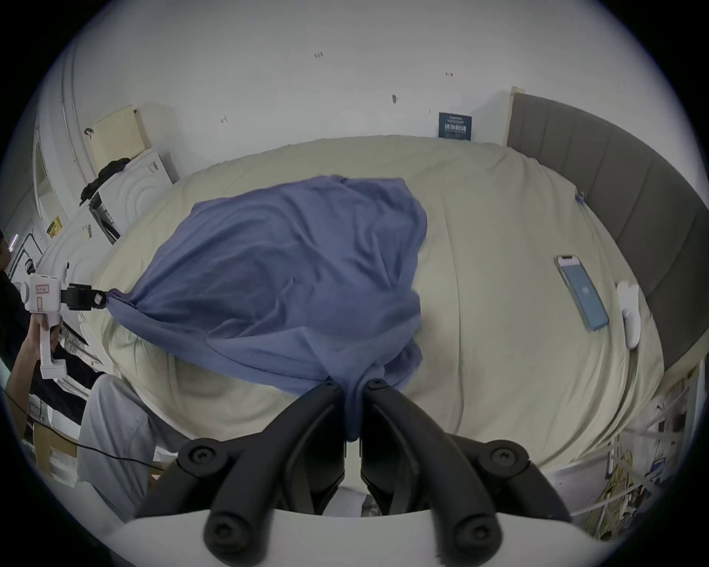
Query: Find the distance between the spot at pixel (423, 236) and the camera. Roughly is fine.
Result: ~301 mm
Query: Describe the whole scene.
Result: A large piece of blue fabric lies on a surface covered with a pale beige sheet, and black gripper jaws hold its near edge. On the left, a second hand-held gripper pinches another corner of the fabric. A phone lies on the right side near a grey padded headboard, and a plain light wall is behind.
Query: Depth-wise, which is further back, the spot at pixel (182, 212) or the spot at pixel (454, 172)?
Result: the spot at pixel (182, 212)
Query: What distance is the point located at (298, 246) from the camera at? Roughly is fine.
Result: ~310 mm
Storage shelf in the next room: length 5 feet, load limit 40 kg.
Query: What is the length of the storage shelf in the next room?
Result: The storage shelf is 5 feet long.
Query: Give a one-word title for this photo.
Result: Fabric
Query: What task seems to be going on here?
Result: Someone seems to be spreading out or folding a blue piece of fabric with two grippers.
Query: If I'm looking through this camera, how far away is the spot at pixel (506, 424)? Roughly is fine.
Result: ~141 mm
